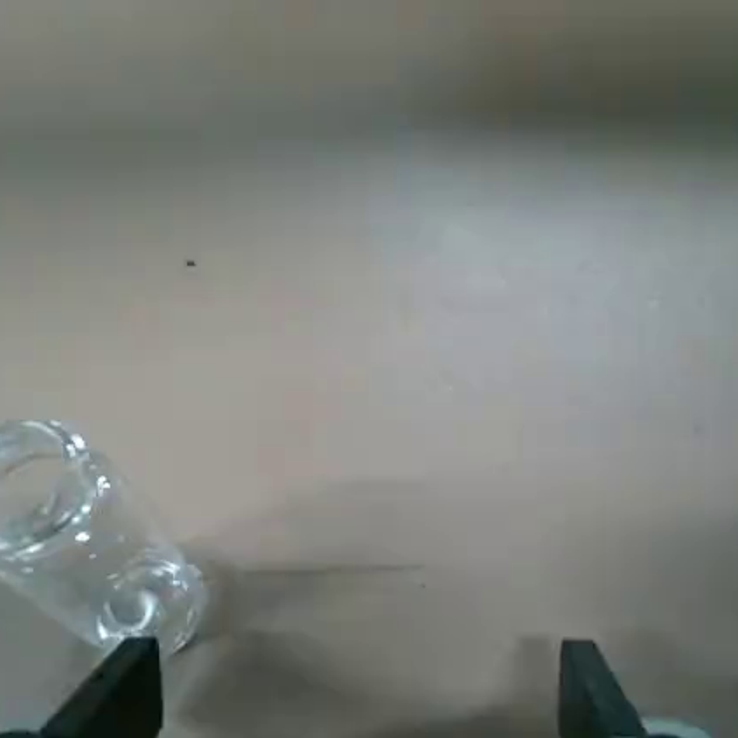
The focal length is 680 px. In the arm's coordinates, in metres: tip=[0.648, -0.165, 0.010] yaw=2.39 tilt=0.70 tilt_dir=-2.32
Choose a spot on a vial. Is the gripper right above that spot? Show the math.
Vial: at (41, 506)
Going straight down, the gripper lands at: (366, 658)
Gap right in the image: about -0.063 m
Gap up in the image: about 0.016 m
Image right, in the arm's axes = (cos(yaw), sin(yaw)) = (cos(2.39), sin(2.39)) = (-0.731, 0.683)
Image up, in the arm's axes = (-sin(yaw), cos(yaw)) = (-0.683, -0.731)
Move = gap right * image right + gap up * image up = -0.063 * (-0.731, 0.683) + 0.016 * (-0.683, -0.731) = (0.035, -0.055) m
Goal = tip + move = (0.648, -0.165) + (0.035, -0.055) = (0.683, -0.220) m
Length of the move = sqrt(0.035^2 + (-0.055)^2) = 0.065 m
Lined up (within 0.02 m)? 0.065 >= 0.02, so no
